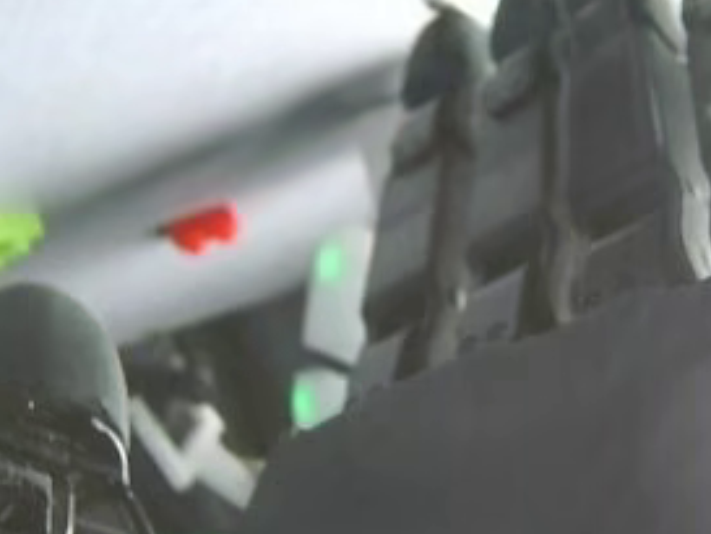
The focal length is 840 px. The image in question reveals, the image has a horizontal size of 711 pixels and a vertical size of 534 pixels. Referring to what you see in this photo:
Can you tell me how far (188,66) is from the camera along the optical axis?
0.825 feet

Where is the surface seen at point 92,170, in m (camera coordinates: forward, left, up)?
(0.309, 0.092, 0.035)

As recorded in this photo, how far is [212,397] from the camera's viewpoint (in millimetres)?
900

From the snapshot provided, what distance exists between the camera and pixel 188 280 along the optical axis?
2.098 feet

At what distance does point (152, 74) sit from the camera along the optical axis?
0.806ft

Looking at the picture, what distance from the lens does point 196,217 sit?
0.438 meters

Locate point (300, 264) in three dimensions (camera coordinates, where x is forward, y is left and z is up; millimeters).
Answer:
(824, 51, 3)

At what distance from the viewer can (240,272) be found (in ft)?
2.288

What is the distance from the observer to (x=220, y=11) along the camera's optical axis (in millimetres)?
224

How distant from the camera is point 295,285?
3.153ft

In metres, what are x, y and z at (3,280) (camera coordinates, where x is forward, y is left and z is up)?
(0.414, 0.161, -0.005)

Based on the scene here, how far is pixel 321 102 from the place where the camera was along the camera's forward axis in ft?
1.117
